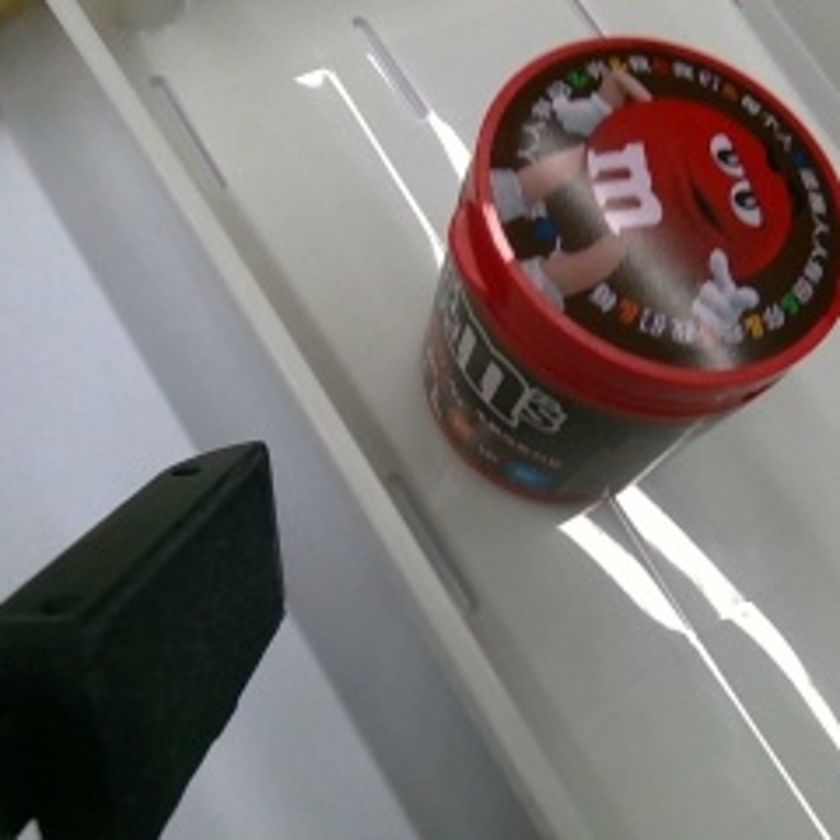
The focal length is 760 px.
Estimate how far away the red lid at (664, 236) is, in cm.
11.7
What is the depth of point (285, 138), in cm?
18.9
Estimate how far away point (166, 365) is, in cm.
16.6
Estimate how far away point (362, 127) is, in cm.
19.5
